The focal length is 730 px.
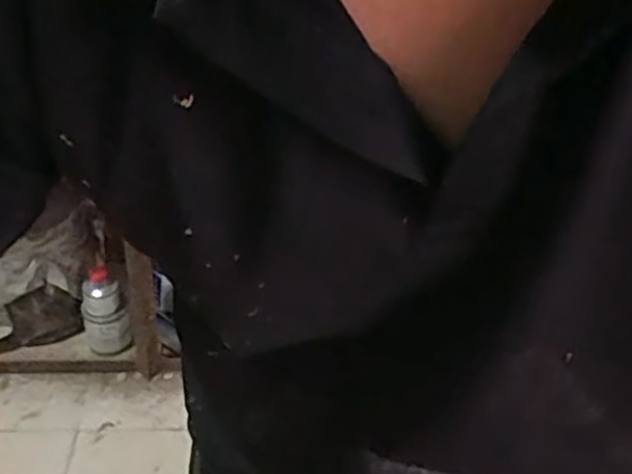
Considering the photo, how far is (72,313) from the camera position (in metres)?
1.692

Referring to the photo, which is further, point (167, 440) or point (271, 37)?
point (167, 440)

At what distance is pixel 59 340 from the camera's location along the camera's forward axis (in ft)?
5.454

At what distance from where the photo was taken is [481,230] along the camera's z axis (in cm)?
24.3

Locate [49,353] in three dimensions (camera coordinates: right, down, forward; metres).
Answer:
(-0.601, 0.264, 1.635)

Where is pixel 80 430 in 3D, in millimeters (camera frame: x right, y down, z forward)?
(-487, 401, 1500)

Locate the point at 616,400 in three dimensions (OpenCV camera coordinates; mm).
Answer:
(117, 64, 284)

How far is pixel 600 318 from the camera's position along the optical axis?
0.834ft

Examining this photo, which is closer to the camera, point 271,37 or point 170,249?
point 271,37

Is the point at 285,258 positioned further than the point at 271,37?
Yes

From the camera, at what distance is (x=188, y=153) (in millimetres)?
253

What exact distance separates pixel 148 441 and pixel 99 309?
30.2 centimetres

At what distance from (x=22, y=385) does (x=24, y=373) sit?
0.120 feet

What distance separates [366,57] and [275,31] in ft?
0.093

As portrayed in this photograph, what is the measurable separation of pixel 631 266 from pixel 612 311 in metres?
0.019

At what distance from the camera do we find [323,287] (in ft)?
0.920

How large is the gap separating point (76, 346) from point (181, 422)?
0.328 metres

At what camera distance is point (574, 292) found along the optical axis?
24.7cm

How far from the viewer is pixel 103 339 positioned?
5.288 ft

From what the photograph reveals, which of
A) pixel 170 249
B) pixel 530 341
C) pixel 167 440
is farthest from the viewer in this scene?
pixel 167 440

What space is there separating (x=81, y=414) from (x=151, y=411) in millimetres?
144

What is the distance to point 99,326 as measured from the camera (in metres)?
1.598

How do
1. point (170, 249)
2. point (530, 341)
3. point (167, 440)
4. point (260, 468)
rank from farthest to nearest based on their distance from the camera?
point (167, 440)
point (260, 468)
point (170, 249)
point (530, 341)
